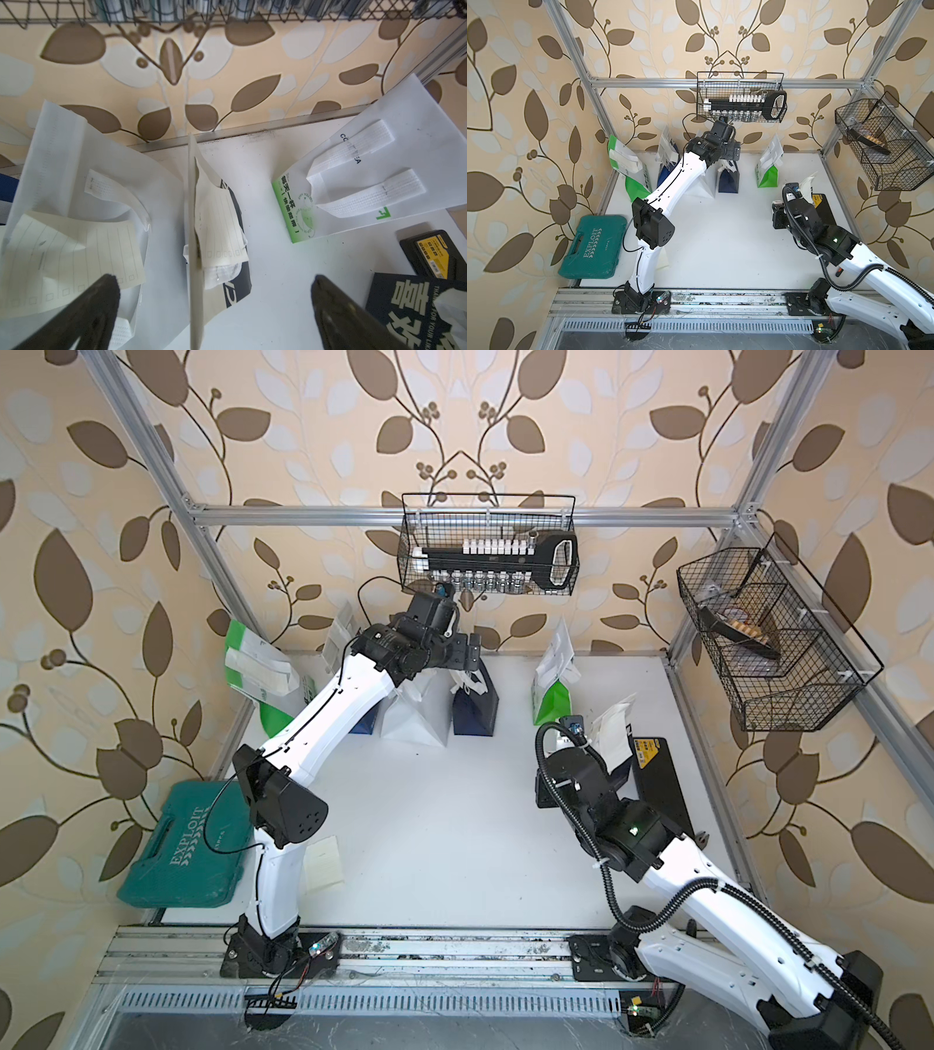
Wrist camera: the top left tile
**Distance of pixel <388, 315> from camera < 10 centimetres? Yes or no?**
no

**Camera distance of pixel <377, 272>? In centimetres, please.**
Its depth is about 39.3 centimetres.

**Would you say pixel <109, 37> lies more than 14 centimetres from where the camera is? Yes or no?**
yes

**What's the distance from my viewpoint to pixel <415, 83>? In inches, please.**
Depth: 8.2 inches.

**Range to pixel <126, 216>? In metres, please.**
The camera is 0.219 metres from pixel <126, 216>.

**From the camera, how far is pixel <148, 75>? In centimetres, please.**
Maybe 30.6 centimetres.

